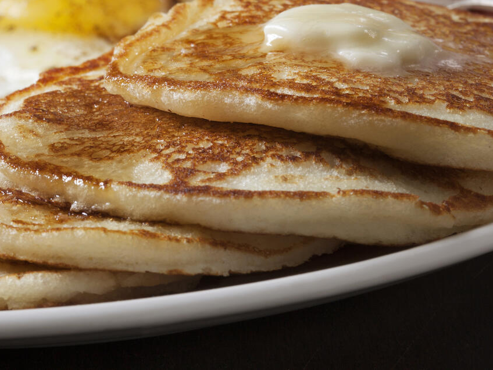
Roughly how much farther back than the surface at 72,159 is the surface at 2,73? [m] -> roughly 0.091 m
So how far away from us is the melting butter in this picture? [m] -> roughly 0.237 m
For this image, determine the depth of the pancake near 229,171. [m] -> roughly 0.222 m
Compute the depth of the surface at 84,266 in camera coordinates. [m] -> roughly 0.217 m
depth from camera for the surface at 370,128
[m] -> roughly 0.220 m
